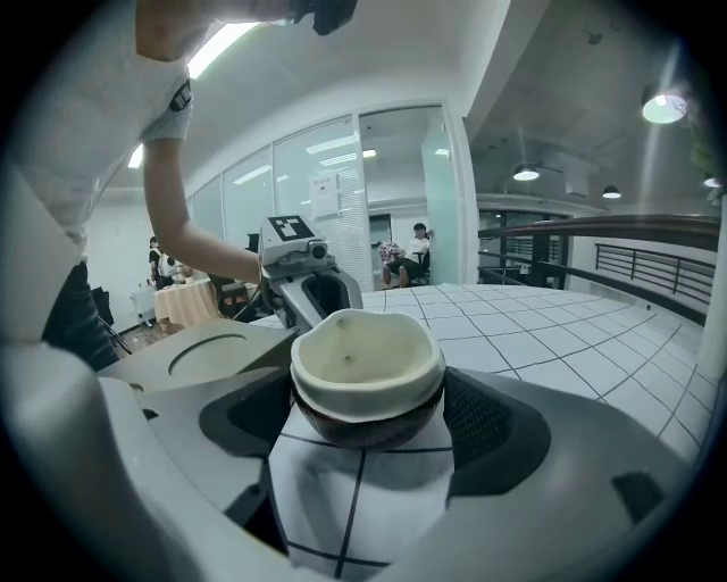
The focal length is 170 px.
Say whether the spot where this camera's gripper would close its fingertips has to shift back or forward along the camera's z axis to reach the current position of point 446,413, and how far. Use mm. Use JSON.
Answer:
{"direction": "back", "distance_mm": 38}

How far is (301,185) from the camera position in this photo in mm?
1669

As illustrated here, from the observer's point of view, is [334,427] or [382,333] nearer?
[334,427]

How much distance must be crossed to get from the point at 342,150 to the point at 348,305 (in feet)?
6.341

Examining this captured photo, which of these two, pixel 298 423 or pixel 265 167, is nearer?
pixel 298 423

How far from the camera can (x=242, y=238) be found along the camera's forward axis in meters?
2.021

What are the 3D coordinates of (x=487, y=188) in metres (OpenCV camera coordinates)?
(2.619, -2.062, 2.836)

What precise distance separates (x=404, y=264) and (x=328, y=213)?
1502 millimetres

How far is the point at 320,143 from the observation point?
1.494 m

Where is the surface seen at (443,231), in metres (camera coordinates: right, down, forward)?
(0.930, -0.634, 1.840)

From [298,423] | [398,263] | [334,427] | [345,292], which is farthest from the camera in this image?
[398,263]

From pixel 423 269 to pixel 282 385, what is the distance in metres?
2.907

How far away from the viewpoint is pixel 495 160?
2511mm

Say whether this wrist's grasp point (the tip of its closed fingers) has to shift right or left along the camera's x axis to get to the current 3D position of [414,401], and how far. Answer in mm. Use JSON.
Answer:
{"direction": "right", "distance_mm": 28}

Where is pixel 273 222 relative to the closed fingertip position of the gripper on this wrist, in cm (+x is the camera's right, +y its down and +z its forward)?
(-11.6, -13.8, 9.7)

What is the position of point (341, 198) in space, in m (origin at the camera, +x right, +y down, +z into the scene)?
(-0.239, -0.892, 1.620)

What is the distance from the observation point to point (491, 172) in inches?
104.71

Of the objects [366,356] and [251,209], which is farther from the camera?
[251,209]

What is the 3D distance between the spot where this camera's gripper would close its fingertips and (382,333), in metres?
0.029

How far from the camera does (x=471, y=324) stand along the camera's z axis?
21.8 centimetres

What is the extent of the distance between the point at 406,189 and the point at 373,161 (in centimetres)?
95.7

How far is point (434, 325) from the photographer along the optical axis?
0.233m

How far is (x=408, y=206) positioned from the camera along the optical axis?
360.0 cm

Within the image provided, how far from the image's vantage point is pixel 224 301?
58.57 inches

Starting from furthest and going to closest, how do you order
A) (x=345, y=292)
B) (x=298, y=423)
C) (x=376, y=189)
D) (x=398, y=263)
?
1. (x=376, y=189)
2. (x=398, y=263)
3. (x=345, y=292)
4. (x=298, y=423)

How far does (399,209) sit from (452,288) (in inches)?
147.20

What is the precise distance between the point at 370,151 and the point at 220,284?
10.794 ft
